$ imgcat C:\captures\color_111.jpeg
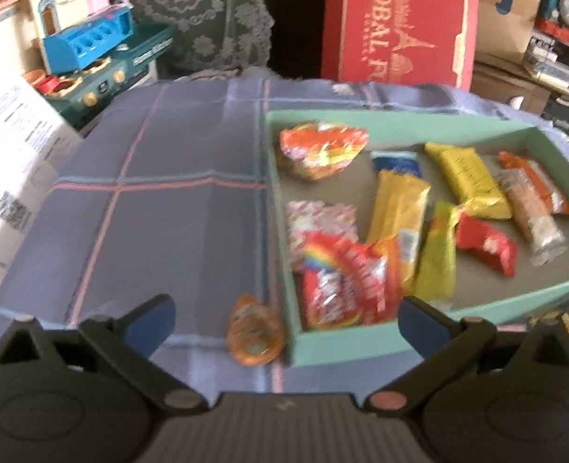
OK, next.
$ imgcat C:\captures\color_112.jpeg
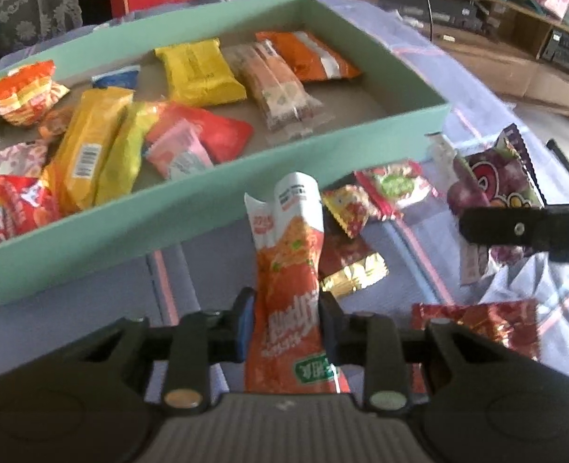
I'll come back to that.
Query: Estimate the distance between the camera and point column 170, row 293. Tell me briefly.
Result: 8.1 in, roughly.
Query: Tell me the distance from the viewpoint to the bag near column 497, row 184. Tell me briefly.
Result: Approximately 6.6 in.
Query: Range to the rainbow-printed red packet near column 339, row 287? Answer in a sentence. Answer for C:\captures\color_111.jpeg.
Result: That's 9.9 in.
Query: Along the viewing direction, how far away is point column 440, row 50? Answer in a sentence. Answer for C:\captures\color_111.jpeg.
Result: Its depth is about 24.8 in.
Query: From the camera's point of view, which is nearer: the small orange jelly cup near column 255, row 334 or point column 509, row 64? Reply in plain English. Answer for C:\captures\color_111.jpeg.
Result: The small orange jelly cup near column 255, row 334, I think.
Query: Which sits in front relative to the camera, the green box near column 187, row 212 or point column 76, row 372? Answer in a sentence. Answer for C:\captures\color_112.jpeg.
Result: The closer one is point column 76, row 372.
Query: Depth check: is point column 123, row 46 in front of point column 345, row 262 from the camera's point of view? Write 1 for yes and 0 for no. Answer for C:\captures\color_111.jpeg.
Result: 0
